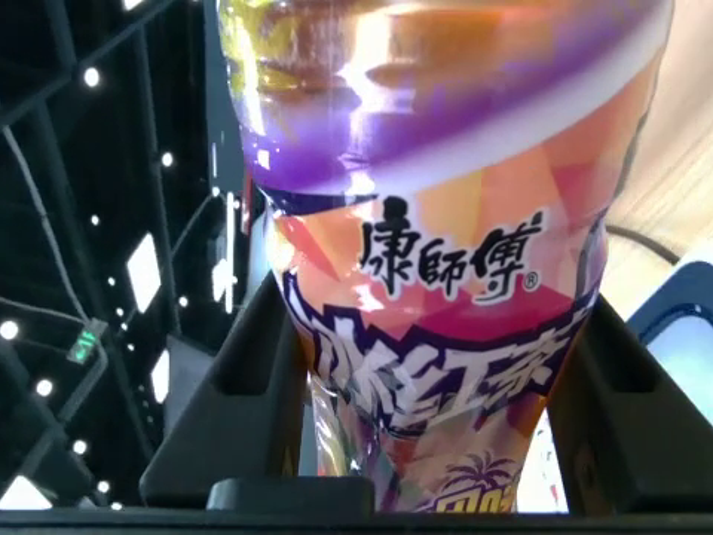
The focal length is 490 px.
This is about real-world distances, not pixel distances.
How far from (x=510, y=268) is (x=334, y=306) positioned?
0.089ft

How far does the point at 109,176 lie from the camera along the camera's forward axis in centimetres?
374.4

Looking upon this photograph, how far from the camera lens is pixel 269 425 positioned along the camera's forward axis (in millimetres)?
77

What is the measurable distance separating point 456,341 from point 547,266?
0.69 inches

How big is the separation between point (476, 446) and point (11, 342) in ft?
13.56

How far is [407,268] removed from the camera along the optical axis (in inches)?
2.73

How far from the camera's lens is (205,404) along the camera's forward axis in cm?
8.0

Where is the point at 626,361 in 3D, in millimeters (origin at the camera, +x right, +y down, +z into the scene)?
(49, 17, 85)

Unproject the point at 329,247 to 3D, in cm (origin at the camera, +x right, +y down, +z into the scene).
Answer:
(-0.4, -0.3, 7.2)

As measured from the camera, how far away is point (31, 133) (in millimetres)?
3180

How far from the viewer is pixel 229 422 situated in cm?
7.8

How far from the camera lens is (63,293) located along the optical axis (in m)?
3.69

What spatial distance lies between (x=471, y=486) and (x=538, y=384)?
0.093ft

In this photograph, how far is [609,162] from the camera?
0.07 m

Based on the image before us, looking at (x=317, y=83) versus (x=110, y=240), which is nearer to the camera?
(x=317, y=83)

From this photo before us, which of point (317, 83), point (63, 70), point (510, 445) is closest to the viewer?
point (317, 83)
